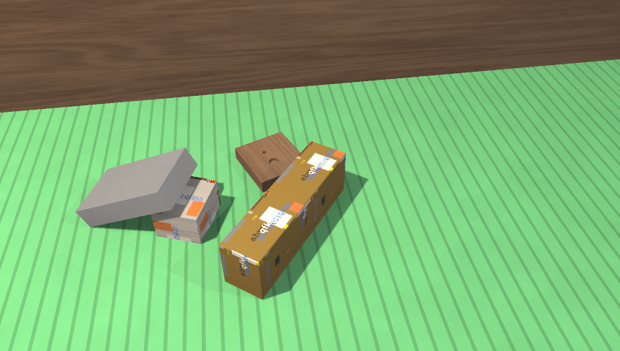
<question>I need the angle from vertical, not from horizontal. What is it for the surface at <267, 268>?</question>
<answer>0°</answer>
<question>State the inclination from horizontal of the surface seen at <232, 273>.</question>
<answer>90°</answer>
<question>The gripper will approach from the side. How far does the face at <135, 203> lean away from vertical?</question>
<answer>0°</answer>
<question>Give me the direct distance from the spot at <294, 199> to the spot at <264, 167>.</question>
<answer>10.8 cm</answer>
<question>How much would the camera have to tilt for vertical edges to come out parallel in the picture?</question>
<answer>42°</answer>
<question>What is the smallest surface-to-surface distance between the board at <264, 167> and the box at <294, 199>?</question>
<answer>0.6 cm</answer>
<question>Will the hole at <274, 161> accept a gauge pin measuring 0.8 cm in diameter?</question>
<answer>yes</answer>
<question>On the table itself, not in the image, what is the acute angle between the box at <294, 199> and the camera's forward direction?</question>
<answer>29°</answer>
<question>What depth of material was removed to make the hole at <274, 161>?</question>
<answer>0.4 cm</answer>
